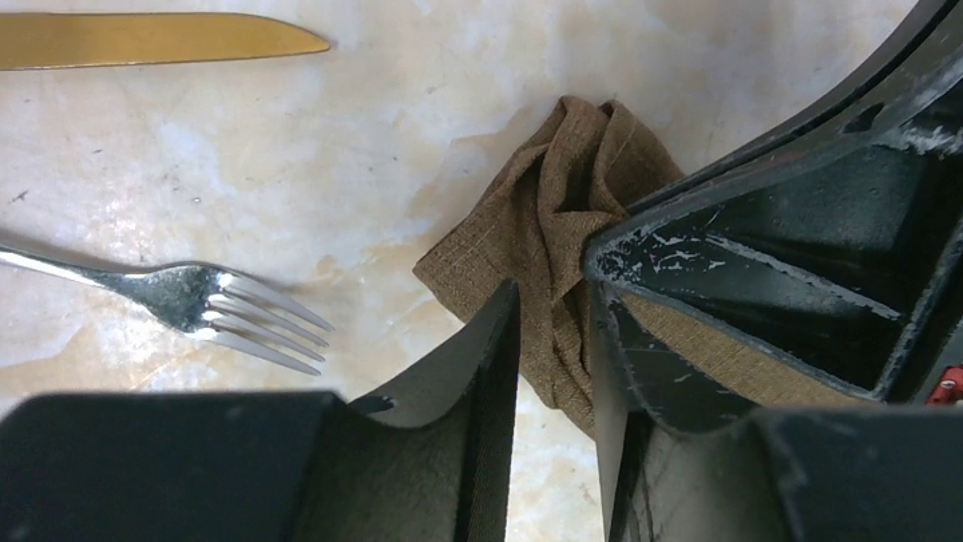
Q: From the fingertips, how far forward (along the gripper axis) is the cloth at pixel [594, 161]?
A: 4.1 cm
Q: How far is the silver fork from the end of the gripper fingers?
A: 11.1 cm
Q: Measure how far the gold-bladed knife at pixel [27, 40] is from the gripper's fingertips.
A: 15.8 cm
Q: If you want to line up with the cloth, is it a left or a right move?
A: right
